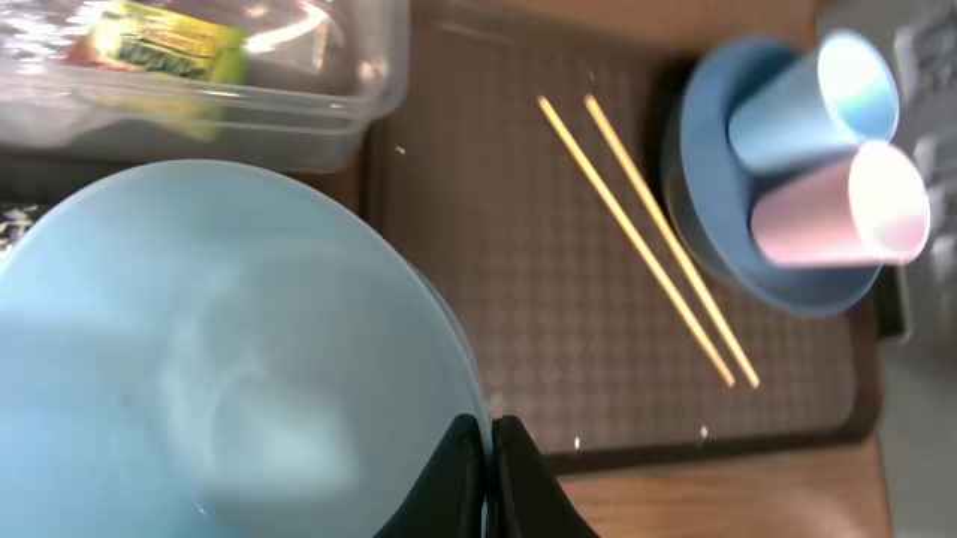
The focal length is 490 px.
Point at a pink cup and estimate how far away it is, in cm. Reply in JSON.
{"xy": [845, 217], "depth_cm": 29.5}
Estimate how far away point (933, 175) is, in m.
0.369
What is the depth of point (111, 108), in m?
0.200
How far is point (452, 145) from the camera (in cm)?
30.3
